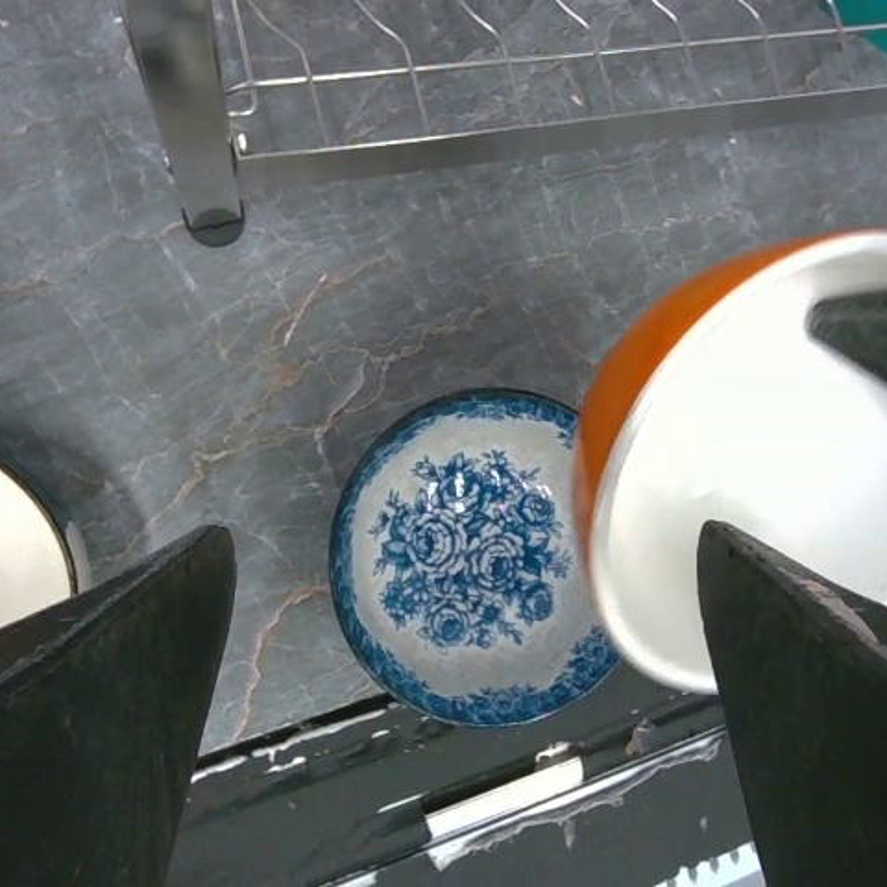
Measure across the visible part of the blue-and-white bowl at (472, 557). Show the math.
Real size ~ 11.6 cm
Edge pixels: (435, 400), (493, 727)
Size in pixels = sqrt((493 - 435)**2 + (727 - 400)**2) = 332 px
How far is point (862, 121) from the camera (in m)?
0.40
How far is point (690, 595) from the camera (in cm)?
20.9
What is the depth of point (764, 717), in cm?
11.4
